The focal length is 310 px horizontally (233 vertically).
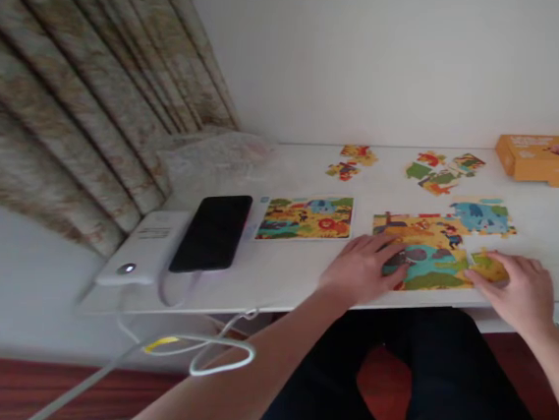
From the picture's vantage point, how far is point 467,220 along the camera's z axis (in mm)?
498

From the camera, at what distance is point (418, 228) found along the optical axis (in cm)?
51.4

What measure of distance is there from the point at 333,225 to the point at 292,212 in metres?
0.086

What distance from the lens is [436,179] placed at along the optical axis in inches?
22.84

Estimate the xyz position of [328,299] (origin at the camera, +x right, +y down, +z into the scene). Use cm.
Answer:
(6.6, 15.4, 44.0)

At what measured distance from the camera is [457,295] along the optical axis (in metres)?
0.425

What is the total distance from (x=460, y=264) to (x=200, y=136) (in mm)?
521

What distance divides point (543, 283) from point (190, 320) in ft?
1.699

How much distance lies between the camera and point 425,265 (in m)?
0.469

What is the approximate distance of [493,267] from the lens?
425mm

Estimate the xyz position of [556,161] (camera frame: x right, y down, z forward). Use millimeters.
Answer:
(560, -118, 479)

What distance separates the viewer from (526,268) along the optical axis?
373 mm

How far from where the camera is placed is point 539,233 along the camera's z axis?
0.434 metres

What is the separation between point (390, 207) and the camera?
56.5 centimetres

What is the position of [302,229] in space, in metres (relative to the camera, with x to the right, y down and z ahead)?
(0.042, 0.046, 0.581)

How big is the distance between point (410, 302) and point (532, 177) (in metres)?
0.417
